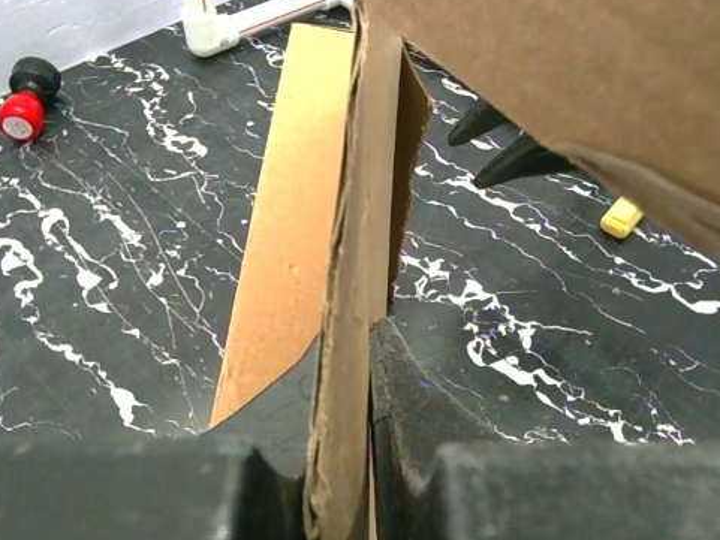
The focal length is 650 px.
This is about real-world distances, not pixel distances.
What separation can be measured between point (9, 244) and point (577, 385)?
422mm

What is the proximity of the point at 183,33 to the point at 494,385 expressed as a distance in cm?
50.7

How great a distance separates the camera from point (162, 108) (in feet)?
1.98

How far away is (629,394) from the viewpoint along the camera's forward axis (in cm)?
42.4

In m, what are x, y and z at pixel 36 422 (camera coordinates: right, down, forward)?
(-0.196, 0.092, 0.397)

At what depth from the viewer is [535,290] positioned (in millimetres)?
477

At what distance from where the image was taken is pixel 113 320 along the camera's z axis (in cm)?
44.8

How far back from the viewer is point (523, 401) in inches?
16.47

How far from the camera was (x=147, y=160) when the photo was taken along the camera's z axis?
0.56 m

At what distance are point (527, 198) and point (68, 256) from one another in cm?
36.7

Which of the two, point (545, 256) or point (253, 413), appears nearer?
point (253, 413)

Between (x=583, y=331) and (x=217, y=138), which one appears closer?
(x=583, y=331)

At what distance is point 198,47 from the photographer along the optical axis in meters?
0.65

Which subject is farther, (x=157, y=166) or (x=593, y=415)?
(x=157, y=166)

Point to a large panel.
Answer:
[678, 33]

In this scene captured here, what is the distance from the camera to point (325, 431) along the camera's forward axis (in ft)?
0.26

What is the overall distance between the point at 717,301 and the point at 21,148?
1.909 feet

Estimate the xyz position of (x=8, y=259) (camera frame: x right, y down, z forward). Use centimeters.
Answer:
(-25.9, -0.8, 47.9)
